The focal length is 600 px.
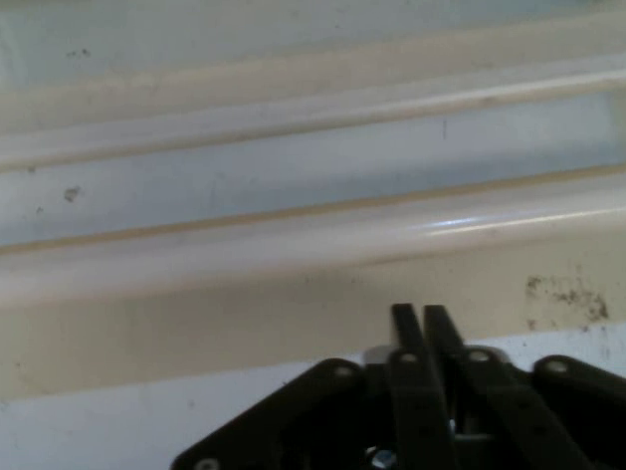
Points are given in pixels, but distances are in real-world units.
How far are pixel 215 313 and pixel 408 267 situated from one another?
89 millimetres

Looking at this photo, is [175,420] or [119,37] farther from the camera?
[119,37]

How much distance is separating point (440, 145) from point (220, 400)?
0.158m

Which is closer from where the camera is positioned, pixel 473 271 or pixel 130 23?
pixel 473 271

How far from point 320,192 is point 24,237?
145 millimetres

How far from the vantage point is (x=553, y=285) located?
26.4cm

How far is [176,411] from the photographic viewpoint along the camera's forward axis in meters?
0.253

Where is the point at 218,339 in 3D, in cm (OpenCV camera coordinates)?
(-4.1, 4.6, 26.4)

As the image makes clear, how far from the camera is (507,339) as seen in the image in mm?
256

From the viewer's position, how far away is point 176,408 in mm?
253

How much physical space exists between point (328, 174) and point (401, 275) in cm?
6.2

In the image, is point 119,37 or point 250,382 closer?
point 250,382

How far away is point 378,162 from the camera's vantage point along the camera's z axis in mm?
295

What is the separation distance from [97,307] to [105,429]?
0.054 m

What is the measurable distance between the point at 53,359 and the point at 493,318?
192mm

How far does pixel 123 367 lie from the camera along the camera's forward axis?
0.859 feet

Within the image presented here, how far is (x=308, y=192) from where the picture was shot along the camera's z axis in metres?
0.291

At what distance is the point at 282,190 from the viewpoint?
293mm

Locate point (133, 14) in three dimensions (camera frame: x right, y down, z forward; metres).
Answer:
(-0.100, -0.124, 0.340)

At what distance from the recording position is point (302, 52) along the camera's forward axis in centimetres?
32.3

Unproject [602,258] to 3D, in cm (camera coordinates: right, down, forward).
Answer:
(12.7, 1.0, 26.6)
